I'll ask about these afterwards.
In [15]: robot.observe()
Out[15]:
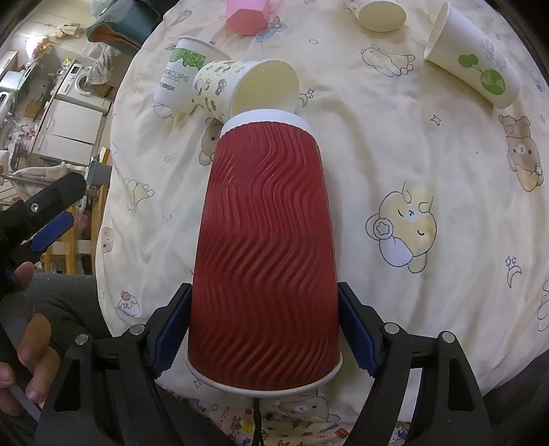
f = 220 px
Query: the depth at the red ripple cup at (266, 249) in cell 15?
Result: Approximately 8.3cm
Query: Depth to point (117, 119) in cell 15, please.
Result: Approximately 23.4cm
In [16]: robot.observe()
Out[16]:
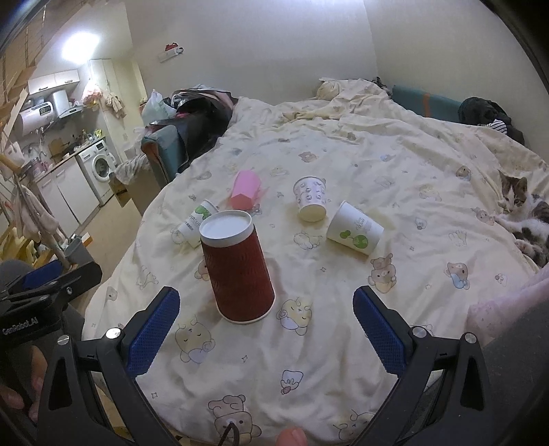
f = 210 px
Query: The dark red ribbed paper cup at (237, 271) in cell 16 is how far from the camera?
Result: Approximately 22.5cm
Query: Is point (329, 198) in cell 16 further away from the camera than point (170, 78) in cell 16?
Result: Nope
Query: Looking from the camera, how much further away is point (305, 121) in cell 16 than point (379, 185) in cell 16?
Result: Approximately 62.5cm
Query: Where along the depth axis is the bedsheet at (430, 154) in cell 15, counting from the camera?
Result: Approximately 11.7cm
